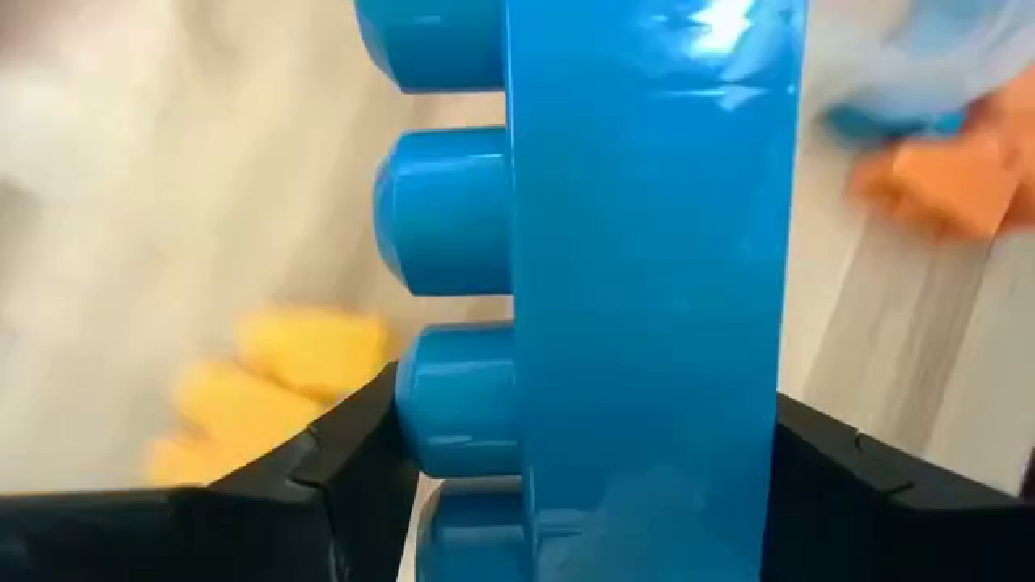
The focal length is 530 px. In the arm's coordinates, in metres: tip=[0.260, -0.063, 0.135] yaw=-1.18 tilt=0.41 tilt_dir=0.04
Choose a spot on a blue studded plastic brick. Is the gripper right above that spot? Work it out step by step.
Blue studded plastic brick: pixel (626, 225)
Where the gripper would land: (570, 387)
Error right in the image ~ -0.005 m (measured parallel to the ground, though from here the point appears right of the landing spot)
Error up in the image ~ 0.026 m
Image right, in the arm's axes = (cos(yaw), sin(yaw)) = (cos(-1.18), sin(-1.18)) = (0.381, -0.925)
Image up, in the arm's axes = (-sin(yaw), cos(yaw)) = (0.925, 0.381)
Move = error right * image right + error up * image up = -0.005 * (0.381, -0.925) + 0.026 * (0.925, 0.381) = (0.022, 0.015) m
Target = tip + move = (0.260, -0.063) + (0.022, 0.015) = (0.282, -0.048) m
Distance to move = sqrt(0.022**2 + 0.015**2) = 0.027 m
Lined up (within 0.02 m)? 0.027 >= 0.02, so no
